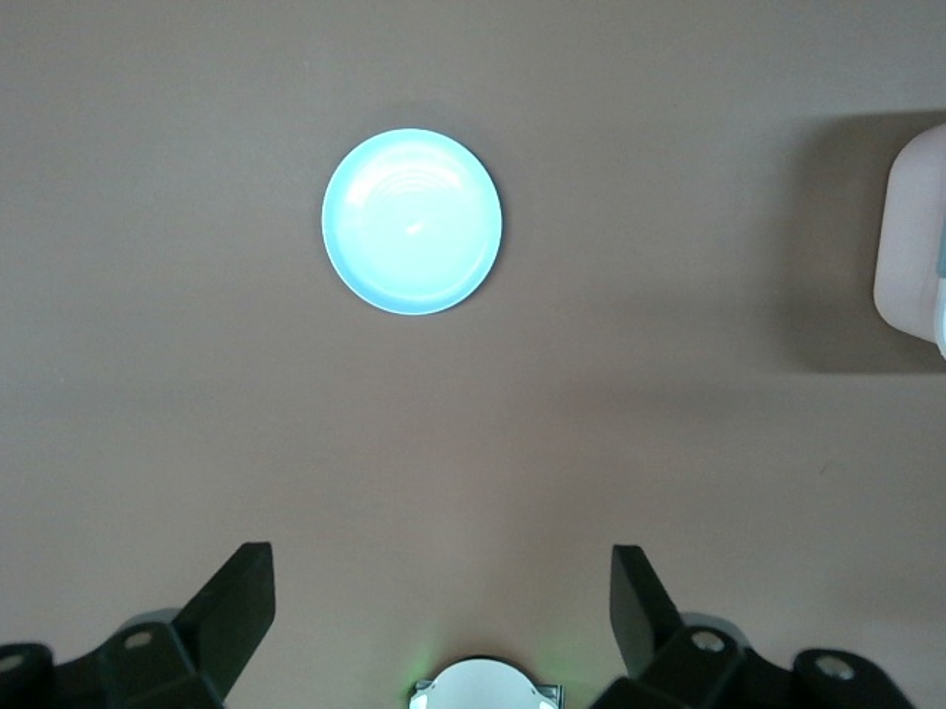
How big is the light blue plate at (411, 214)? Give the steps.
True size ~ 18.5 cm
Edge pixels: (411, 129), (411, 313)
Size in pixels = 313 - 129 = 184 px
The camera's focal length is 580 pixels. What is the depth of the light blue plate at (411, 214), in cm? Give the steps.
Distance = focal length * true size / size in pixels = 580 * 18.5 / 184 = 58.3 cm
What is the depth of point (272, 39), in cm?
56.9
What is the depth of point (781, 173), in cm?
56.4
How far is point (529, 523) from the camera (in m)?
0.672
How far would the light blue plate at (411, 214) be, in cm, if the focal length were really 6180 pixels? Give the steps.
Distance = focal length * true size / size in pixels = 6180 * 18.5 / 184 = 621.4 cm
